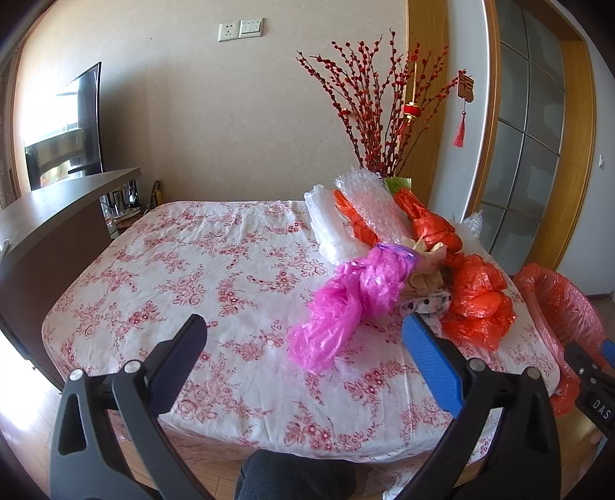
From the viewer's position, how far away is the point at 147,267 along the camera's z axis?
272 millimetres

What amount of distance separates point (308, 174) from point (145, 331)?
2.558 feet

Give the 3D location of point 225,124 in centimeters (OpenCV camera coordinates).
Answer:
(-30.1, -48.0, 76.4)

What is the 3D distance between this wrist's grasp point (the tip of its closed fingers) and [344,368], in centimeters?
9.1

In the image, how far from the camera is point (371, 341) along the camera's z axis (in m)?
0.209

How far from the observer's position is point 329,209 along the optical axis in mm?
288

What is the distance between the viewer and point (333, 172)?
33.06 inches

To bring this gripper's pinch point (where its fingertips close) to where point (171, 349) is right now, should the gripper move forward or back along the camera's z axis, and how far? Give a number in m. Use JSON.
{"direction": "back", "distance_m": 0.055}

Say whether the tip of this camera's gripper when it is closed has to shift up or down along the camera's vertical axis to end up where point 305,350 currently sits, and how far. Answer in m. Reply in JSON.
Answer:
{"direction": "down", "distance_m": 0.041}

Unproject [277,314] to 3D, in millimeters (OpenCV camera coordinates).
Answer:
(-28, 63, 232)

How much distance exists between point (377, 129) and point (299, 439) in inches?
22.01

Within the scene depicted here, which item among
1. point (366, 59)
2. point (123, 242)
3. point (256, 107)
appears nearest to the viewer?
point (123, 242)

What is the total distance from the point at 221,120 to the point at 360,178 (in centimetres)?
71.7

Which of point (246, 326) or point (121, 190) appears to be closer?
point (246, 326)

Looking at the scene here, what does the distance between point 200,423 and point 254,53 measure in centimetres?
96.4

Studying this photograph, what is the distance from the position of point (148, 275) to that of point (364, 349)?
273mm

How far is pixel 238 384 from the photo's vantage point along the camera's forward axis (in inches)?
6.41

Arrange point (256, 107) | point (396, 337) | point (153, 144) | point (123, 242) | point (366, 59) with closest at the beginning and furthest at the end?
point (396, 337), point (123, 242), point (366, 59), point (256, 107), point (153, 144)

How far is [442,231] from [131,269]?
424 mm

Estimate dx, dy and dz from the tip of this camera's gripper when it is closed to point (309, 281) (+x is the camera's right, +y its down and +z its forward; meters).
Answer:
(0.005, 0.001, 0.150)

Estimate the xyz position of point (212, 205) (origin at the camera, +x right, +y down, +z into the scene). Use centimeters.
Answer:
(-18.3, -8.9, 43.3)

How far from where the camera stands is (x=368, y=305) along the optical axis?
20.5 cm

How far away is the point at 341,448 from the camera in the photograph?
12.4 cm

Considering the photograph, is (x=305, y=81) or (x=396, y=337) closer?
(x=396, y=337)

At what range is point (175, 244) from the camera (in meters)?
0.326

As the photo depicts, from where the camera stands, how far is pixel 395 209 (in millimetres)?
312
